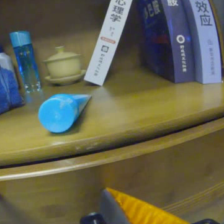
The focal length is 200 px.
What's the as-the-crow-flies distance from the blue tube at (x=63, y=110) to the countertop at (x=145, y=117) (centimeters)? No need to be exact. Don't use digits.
seven centimetres
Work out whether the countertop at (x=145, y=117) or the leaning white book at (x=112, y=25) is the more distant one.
the leaning white book
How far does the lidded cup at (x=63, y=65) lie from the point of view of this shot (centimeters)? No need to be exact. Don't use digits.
thirty-seven centimetres
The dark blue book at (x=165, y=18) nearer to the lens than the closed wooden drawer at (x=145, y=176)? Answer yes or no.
no
